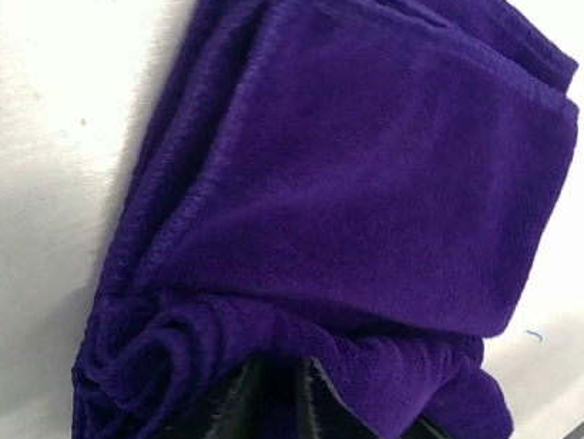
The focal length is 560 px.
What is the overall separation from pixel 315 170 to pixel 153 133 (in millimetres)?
43

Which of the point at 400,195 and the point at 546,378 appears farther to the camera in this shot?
the point at 546,378

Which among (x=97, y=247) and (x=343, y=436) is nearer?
(x=343, y=436)

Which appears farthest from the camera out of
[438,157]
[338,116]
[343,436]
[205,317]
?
[438,157]

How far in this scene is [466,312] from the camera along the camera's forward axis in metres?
0.19

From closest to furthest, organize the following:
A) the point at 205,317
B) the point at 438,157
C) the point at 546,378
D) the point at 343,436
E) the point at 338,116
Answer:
the point at 343,436, the point at 205,317, the point at 338,116, the point at 438,157, the point at 546,378

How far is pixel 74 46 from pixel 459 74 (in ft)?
0.35

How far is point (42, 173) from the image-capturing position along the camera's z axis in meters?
0.13

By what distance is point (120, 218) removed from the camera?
0.14 meters

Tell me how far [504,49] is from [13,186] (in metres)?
0.15

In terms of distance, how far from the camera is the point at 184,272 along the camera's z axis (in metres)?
0.14

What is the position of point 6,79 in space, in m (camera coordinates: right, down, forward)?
(-0.058, -0.028, 0.117)

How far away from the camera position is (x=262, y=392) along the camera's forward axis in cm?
13.4

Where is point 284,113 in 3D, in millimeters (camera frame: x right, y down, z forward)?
(-2, -26, 143)

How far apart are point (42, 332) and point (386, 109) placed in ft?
0.36

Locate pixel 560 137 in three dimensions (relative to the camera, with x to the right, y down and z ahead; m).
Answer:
(0.097, -0.030, 0.201)

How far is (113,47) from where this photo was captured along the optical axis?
126 millimetres

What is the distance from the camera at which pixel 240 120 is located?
0.14 metres

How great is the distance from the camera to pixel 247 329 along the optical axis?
134 millimetres

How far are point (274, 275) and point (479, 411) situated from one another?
0.11 meters

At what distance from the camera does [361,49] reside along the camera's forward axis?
5.86 inches

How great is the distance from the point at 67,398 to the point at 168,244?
0.180ft

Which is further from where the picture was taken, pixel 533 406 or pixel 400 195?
pixel 533 406
